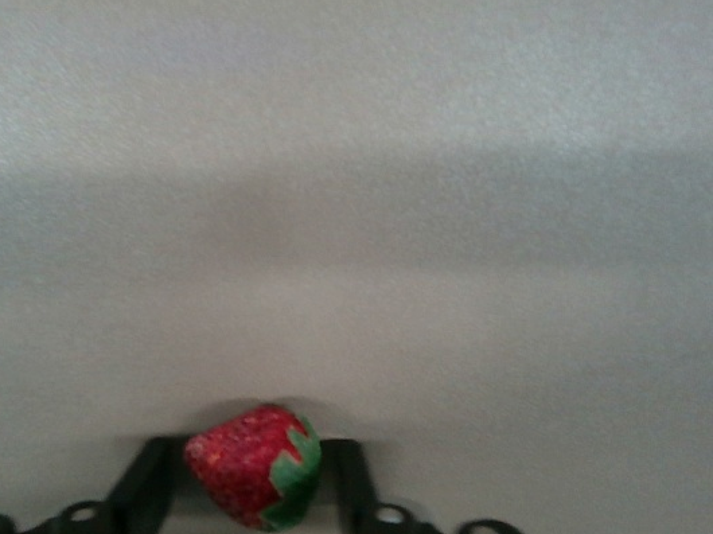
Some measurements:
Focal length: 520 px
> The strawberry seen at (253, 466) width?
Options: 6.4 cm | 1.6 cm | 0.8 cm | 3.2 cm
3.2 cm
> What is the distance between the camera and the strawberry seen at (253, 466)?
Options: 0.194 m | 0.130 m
0.130 m
